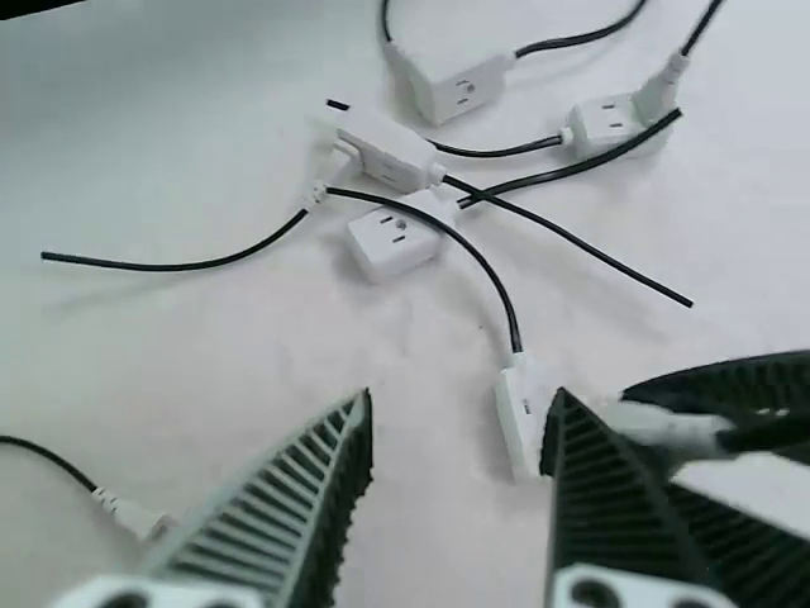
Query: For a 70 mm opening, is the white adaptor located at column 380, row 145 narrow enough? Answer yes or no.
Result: Yes
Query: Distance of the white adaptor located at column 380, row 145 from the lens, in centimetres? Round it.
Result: The white adaptor located at column 380, row 145 sits about 28 cm away.
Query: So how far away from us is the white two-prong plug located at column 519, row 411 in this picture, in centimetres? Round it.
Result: 25 cm or so.
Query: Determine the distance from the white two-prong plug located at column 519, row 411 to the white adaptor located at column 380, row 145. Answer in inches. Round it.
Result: roughly 6 in
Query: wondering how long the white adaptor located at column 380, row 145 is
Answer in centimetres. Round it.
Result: Estimated 6 cm.
